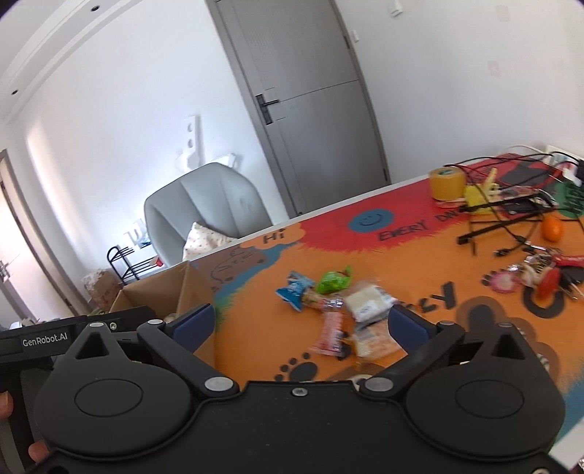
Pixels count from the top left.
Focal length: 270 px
Depth comparison between the green packet at [334, 281] and the white packet at [369, 303]: which is farther? Reply in plain English.
Comparing the white packet at [369, 303] and the green packet at [334, 281], the more distant object is the green packet.

Calculate the distance from the spot at [97, 244] to the white packet at [369, 303]. Reply in plain English.
Between the spot at [97, 244] and the white packet at [369, 303], the distance is 273.7 cm.

nearer the camera? the orange-red packet at [330, 334] or the blue packet at [296, 290]
Reply in plain English.
Of the orange-red packet at [330, 334] and the blue packet at [296, 290], nearest the camera position is the orange-red packet.

How far from the yellow tape roll at [447, 183] is the orange-red packet at [330, 334]? Reply in plain English.
distance from the orange-red packet at [330, 334] to the yellow tape roll at [447, 183] is roughly 38.6 cm

i need the depth for the spot at [84, 186]
Reply in plain English.
Seen from the camera, the spot at [84, 186] lies at a depth of 184.8 cm.

Which sits closer to the camera, the spot at [184, 125] or the spot at [303, 259], in this frame? Reply in plain English.
Between the spot at [303, 259] and the spot at [184, 125], the nearer to the camera turns out to be the spot at [303, 259].

